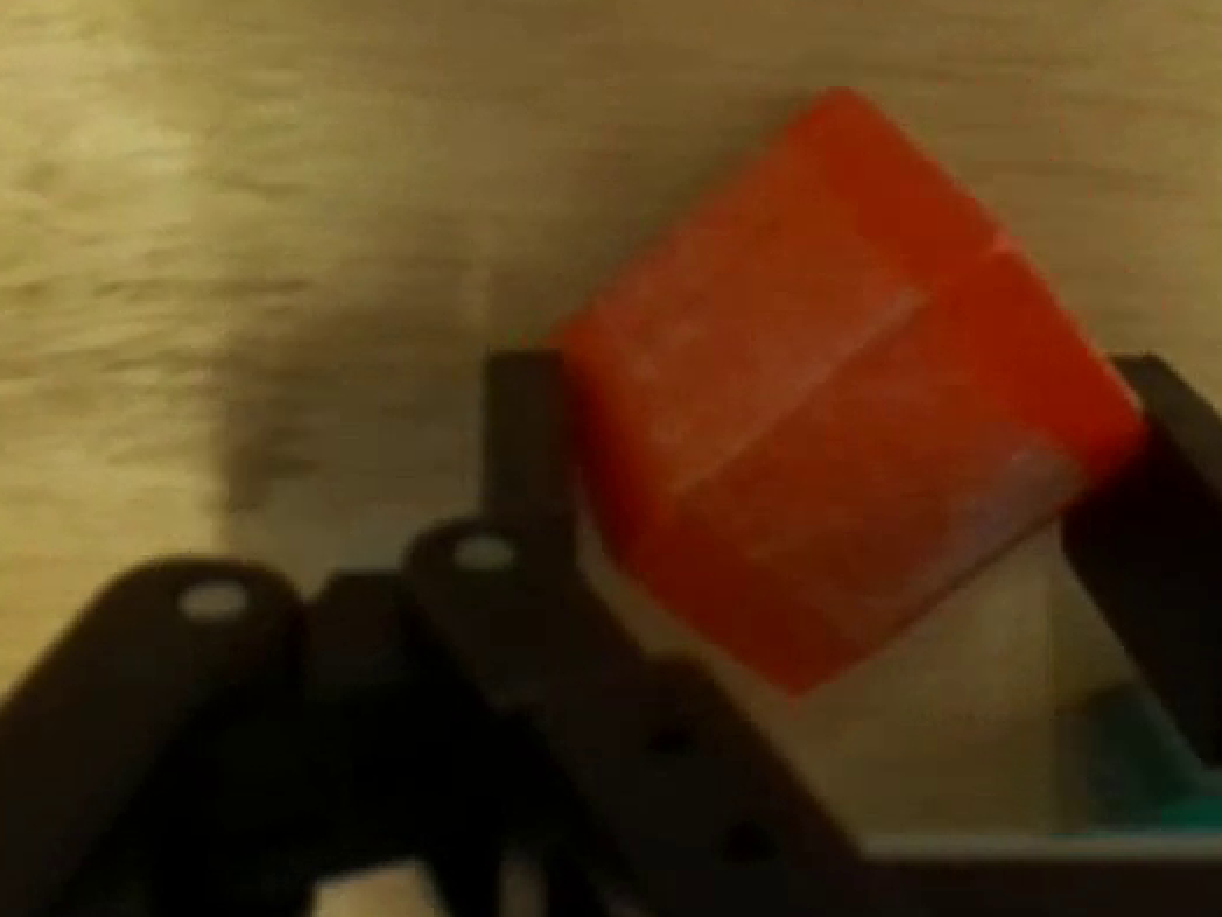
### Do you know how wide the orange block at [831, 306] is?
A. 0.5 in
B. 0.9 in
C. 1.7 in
C. 1.7 in

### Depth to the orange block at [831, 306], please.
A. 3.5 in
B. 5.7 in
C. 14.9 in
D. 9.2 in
B. 5.7 in

